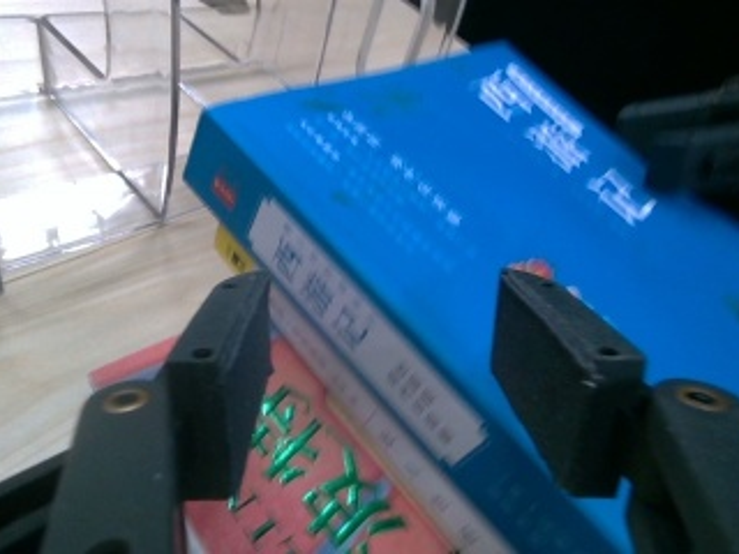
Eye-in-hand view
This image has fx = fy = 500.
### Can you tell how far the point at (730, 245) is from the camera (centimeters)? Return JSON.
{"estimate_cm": 21.2}

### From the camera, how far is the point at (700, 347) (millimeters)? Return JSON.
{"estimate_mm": 162}

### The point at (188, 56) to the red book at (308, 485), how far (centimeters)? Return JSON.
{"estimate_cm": 32.5}

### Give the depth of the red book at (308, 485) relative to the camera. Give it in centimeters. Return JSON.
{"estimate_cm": 13.6}

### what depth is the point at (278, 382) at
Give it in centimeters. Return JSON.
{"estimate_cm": 15.4}

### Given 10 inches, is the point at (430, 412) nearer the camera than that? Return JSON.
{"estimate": true}

